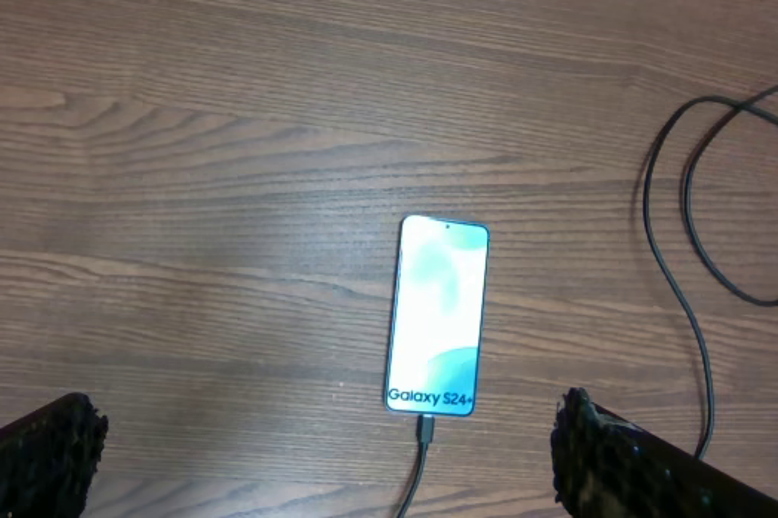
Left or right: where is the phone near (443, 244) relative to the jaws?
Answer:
right
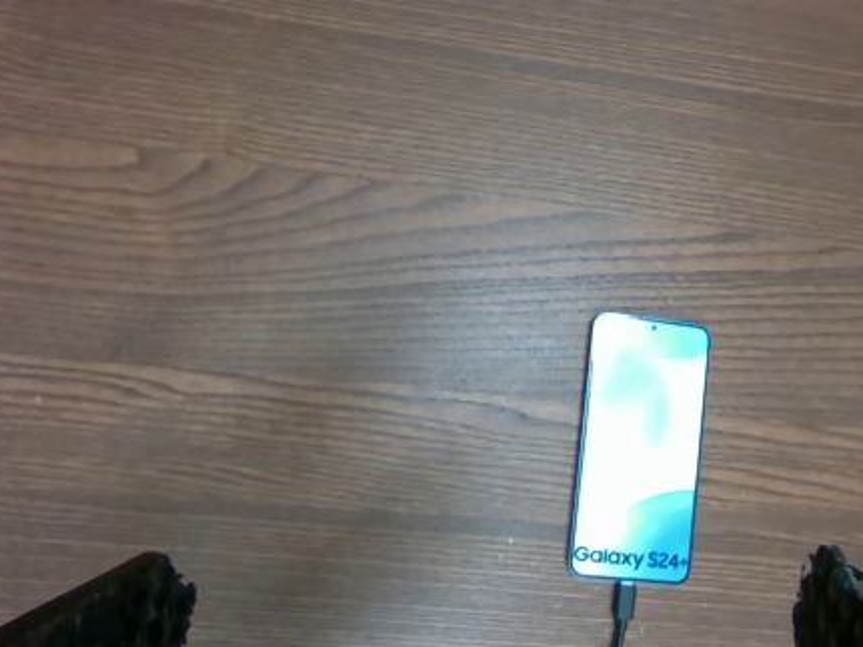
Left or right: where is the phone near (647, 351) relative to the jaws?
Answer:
right
